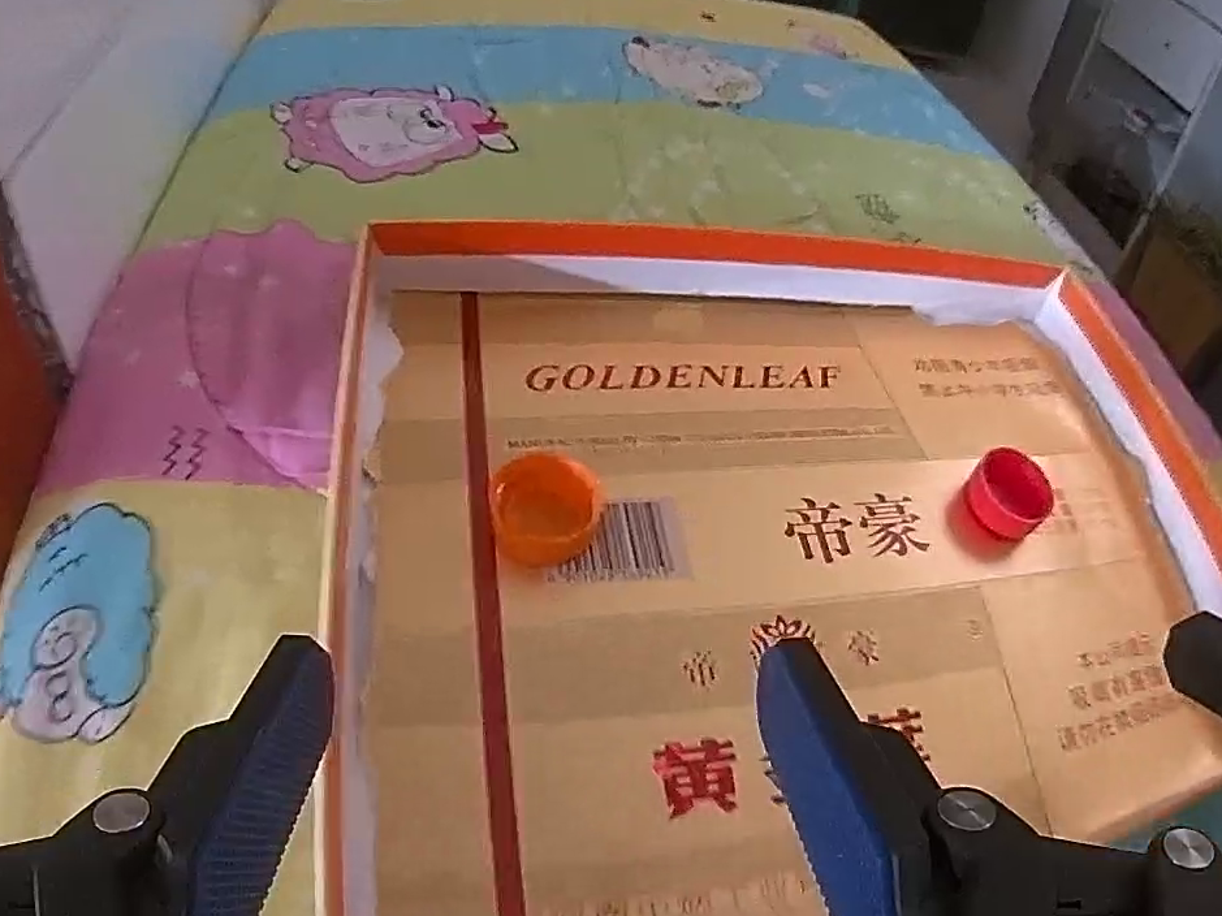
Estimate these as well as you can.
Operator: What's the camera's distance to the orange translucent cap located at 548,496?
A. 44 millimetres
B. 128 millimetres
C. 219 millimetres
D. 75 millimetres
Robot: C.
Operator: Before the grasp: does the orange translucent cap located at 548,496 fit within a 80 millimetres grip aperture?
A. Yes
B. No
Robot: A.
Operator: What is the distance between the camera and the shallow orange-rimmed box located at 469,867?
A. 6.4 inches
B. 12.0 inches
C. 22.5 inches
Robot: A.
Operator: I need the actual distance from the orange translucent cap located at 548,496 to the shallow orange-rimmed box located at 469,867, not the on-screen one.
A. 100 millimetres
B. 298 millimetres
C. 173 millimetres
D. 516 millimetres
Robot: A.
